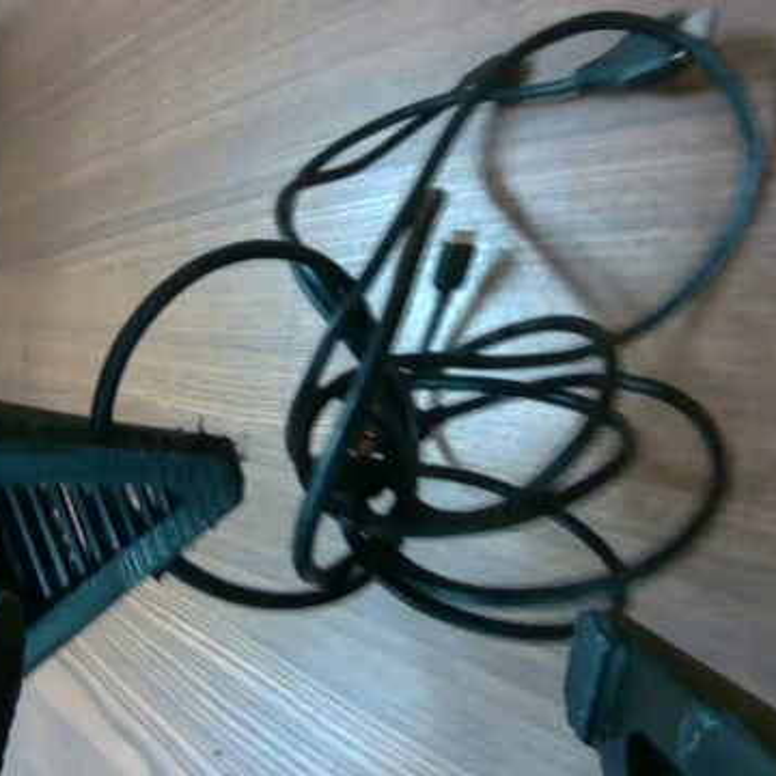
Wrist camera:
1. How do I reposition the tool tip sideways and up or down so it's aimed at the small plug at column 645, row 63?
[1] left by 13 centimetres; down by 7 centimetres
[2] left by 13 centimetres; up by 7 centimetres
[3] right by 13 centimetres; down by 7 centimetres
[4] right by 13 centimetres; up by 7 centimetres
[4] right by 13 centimetres; up by 7 centimetres
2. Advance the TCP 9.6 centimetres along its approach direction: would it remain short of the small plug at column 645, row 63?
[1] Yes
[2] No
[1] Yes
